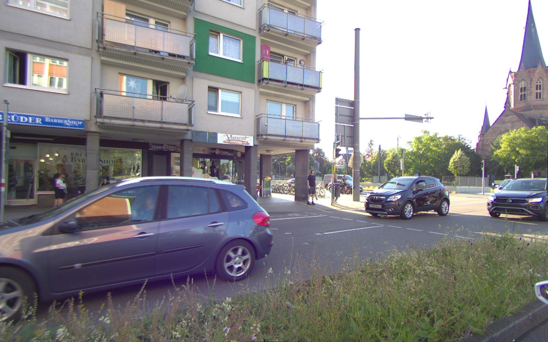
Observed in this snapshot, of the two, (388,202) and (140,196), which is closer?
(140,196)

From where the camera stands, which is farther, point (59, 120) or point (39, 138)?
point (39, 138)

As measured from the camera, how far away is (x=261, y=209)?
4.39m

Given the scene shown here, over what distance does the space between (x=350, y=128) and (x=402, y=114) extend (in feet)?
17.0

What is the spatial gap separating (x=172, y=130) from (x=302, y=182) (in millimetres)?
8149

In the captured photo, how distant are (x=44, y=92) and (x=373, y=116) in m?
18.6

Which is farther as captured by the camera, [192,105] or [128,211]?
[192,105]

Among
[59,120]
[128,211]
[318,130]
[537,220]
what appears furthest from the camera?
[318,130]

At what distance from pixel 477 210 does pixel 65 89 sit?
59.8 ft

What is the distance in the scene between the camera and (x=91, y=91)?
447 inches

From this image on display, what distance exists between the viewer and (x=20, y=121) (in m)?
10.1

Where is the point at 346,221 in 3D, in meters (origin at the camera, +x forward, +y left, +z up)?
(9.59, -2.40, -1.59)

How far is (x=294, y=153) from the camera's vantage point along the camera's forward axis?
17440 mm

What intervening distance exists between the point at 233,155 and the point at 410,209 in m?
11.1

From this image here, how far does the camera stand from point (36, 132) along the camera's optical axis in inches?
493

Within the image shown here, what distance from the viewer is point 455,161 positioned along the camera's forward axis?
5310cm

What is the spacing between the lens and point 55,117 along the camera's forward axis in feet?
35.0

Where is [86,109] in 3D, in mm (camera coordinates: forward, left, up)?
(11252, 7603, 2435)

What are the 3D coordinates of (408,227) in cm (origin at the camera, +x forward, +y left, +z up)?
(848, -400, -157)

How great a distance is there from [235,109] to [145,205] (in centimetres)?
1196

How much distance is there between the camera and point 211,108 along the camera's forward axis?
555 inches

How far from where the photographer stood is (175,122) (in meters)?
12.2

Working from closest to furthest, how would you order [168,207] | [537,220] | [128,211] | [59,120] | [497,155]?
[128,211]
[168,207]
[537,220]
[59,120]
[497,155]
